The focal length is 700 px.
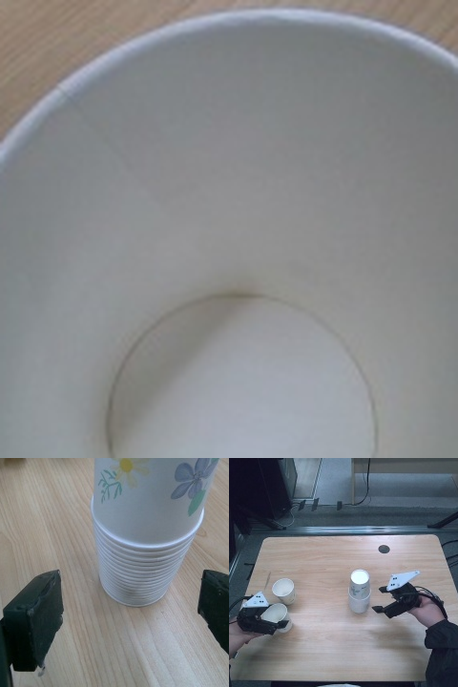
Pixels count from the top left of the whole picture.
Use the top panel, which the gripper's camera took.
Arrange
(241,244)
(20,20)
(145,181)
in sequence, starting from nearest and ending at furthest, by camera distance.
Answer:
(145,181)
(241,244)
(20,20)

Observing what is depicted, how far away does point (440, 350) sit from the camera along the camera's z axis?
0.325 feet

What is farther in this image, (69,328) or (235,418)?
(235,418)

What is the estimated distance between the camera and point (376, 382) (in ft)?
0.40

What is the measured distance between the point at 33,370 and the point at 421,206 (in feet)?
0.18

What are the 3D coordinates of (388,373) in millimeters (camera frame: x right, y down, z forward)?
(26, 24, 117)

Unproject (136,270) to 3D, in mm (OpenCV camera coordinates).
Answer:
(-15, 7, 113)

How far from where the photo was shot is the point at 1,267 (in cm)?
8.0

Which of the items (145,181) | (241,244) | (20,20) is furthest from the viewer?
(20,20)

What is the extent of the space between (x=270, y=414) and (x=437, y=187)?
0.182ft

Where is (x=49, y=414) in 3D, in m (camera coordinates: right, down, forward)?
(-0.025, 0.026, 0.093)

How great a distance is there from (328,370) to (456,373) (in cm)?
3.7

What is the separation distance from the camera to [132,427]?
0.13 meters

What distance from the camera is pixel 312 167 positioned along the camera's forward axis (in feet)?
0.33

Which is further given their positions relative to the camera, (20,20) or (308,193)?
(20,20)

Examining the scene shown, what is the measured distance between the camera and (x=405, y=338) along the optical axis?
0.11m

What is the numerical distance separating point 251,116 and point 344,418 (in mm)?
60

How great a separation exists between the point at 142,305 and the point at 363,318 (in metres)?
0.04

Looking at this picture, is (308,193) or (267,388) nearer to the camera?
(308,193)

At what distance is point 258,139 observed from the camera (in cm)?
9.6

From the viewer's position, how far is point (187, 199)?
0.10 meters

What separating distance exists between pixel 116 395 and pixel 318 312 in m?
0.04

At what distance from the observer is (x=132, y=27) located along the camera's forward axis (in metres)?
0.21
